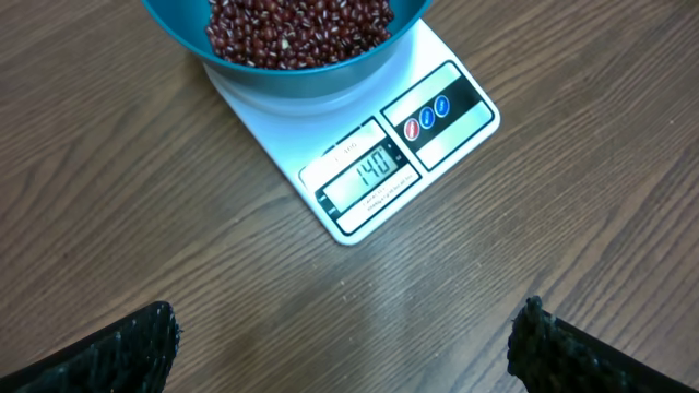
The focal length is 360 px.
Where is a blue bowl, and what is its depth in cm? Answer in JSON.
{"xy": [180, 15], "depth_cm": 20.4}
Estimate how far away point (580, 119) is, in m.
0.277
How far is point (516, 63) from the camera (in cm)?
28.4
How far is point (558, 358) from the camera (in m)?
0.079
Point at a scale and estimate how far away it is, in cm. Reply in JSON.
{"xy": [365, 142], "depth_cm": 24.7}
